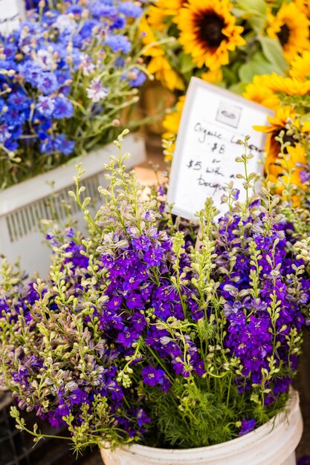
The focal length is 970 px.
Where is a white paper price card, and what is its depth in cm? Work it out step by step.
Position in the image: (213, 147)
Opposite edges: (188, 218), (231, 92)
Size in pixels = sqrt((231 - 188)^2 + (218 - 92)^2) = 133 px
Real size ≈ 21.3 cm
Depth = focal length * real size / size in pixels = 970 * 21.3 / 133 = 155.3 cm
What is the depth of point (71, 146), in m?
1.771
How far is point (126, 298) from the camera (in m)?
1.341
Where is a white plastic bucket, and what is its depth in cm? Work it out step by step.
Position in the image: (227, 452)
Opposite edges: (105, 464), (300, 436)
Size in pixels = sqrt((300 - 105)^2 + (464 - 436)^2) = 197 px
Real size ≈ 29.2 cm
Depth = focal length * real size / size in pixels = 970 * 29.2 / 197 = 143.8 cm
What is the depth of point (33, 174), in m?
1.812
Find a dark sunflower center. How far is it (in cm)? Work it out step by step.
Position in the image: (211, 29)
Opposite edges: (209, 13), (214, 46)
Size in pixels = sqrt((214 - 209)^2 + (46 - 13)^2) = 33 px
Real size ≈ 5.9 cm
Depth = focal length * real size / size in pixels = 970 * 5.9 / 33 = 173.4 cm
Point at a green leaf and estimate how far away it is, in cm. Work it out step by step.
Position in the image: (273, 52)
Opposite edges: (261, 36), (286, 70)
Size in pixels = sqrt((286 - 261)^2 + (70 - 36)^2) = 42 px
Real size ≈ 7.9 cm
Depth = focal length * real size / size in pixels = 970 * 7.9 / 42 = 182.5 cm
